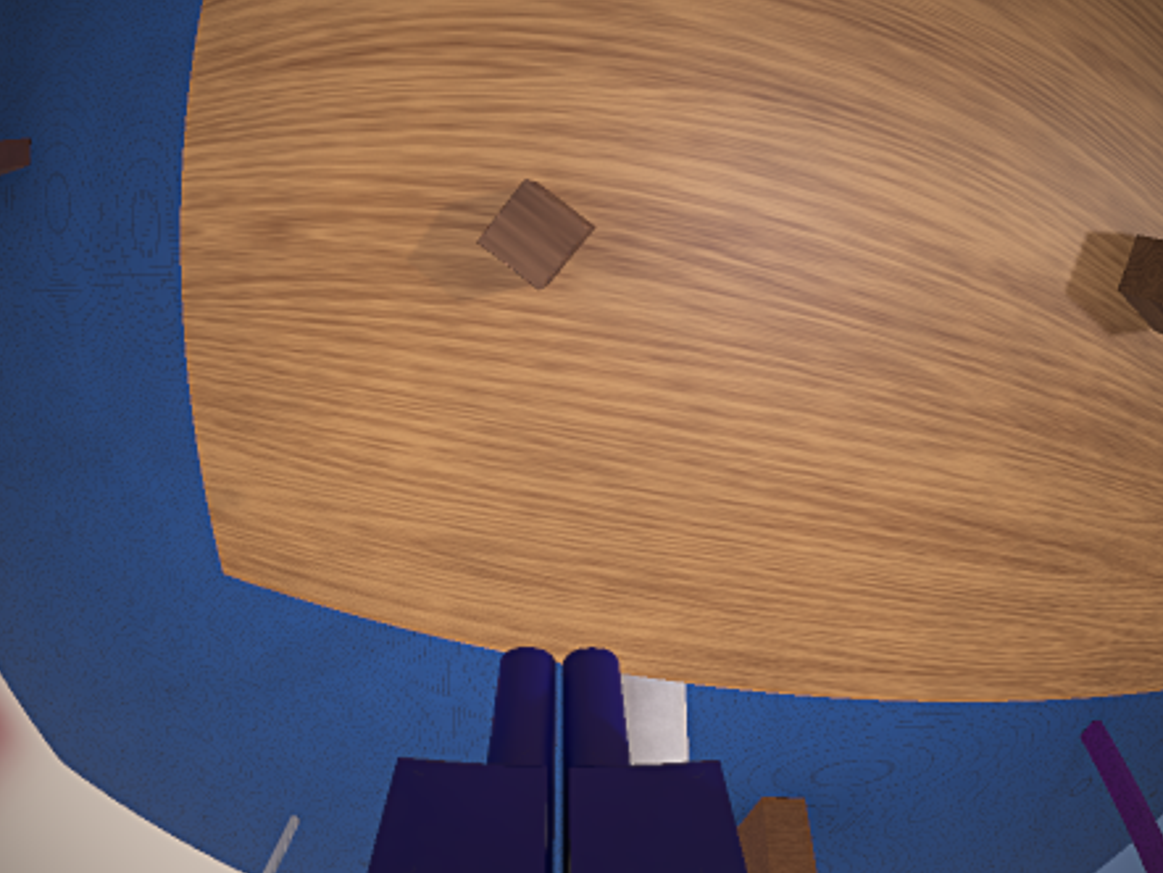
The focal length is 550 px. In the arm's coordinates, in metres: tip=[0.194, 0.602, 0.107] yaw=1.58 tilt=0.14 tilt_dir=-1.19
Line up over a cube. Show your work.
Cube: at (535, 235)
Where the gripper would land: (603, 417)
Gap right in the picture ≈ -0.023 m
Gap up in the picture ≈ 0.071 m
Picture right, in the arm's axes = (cos(yaw), sin(yaw)) = (cos(1.58), sin(1.58)) = (-0.009, 1.000)
Picture up, in the arm's axes = (-sin(yaw), cos(yaw)) = (-1.000, -0.009)
Move = gap right × picture right + gap up × picture up = -0.023 × (-0.009, 1.000) + 0.071 × (-1.000, -0.009) = (-0.071, -0.024) m
New position = tip + move = (0.194, 0.602) + (-0.071, -0.024) = (0.123, 0.578) m
Distance to move = √((-0.071)² + (-0.024)²) = 0.075 m
Already lined up (within 0.02 m)? 0.075 ≥ 0.02, so no
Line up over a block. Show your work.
Block: at (1151, 290)
Where the gripper would land: (603, 417)
Gap right in the picture ≈ 0.239 m
Gap up in the picture ≈ 0.091 m
Picture right, in the arm's axes = (cos(yaw), sin(yaw)) = (cos(1.58), sin(1.58)) = (-0.009, 1.000)
Picture up, in the arm's axes = (-sin(yaw), cos(yaw)) = (-1.000, -0.009)
Move = gap right × picture right + gap up × picture up = 0.239 × (-0.009, 1.000) + 0.091 × (-1.000, -0.009) = (-0.093, 0.238) m
New position = tip + move = (0.194, 0.602) + (-0.093, 0.238) = (0.101, 0.840) m
Distance to move = √((-0.093)² + 0.238²) = 0.256 m
Already lined up (within 0.02 m)? 0.256 ≥ 0.02, so no
